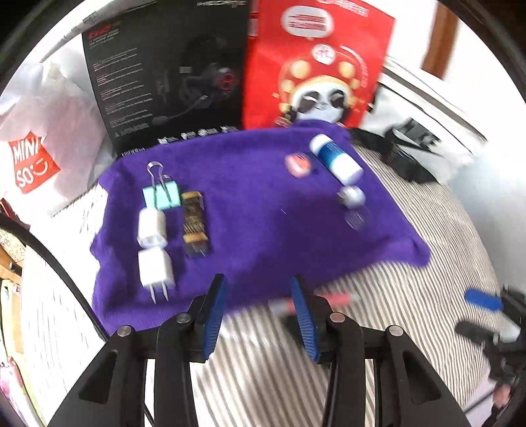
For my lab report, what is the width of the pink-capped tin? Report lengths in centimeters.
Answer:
3.1 centimetres
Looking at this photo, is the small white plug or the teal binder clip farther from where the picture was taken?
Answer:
the teal binder clip
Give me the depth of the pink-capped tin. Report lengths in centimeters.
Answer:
24.4 centimetres
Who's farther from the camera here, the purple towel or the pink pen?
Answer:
the purple towel
